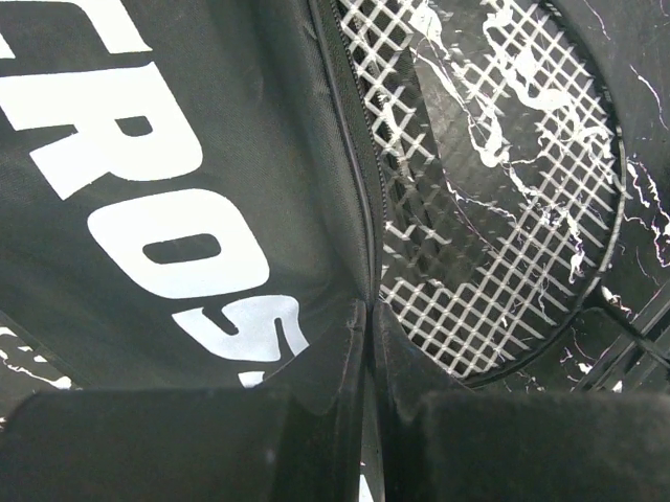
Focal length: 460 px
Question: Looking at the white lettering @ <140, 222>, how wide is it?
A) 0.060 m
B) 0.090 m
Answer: A

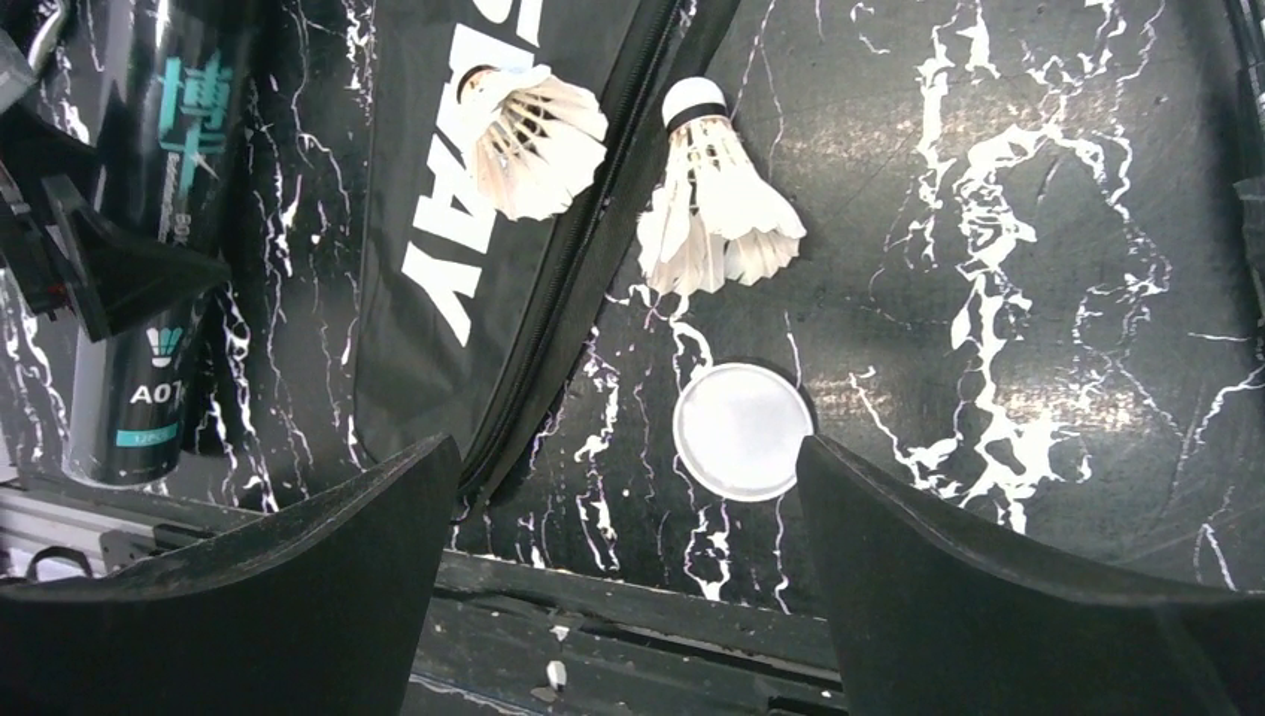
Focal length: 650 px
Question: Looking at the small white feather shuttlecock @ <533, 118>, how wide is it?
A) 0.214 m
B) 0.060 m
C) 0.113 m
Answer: B

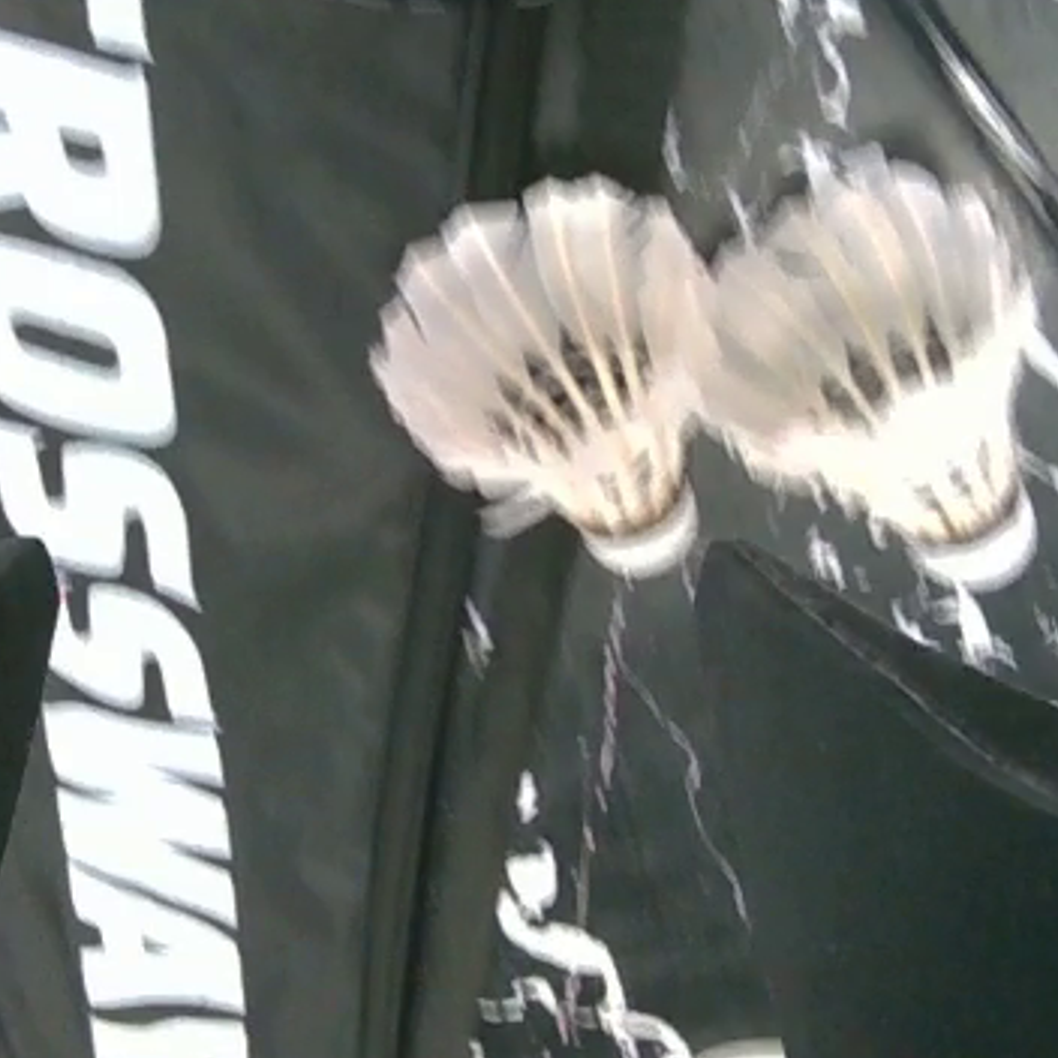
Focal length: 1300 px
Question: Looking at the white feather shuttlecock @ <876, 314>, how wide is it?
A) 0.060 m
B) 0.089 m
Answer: A

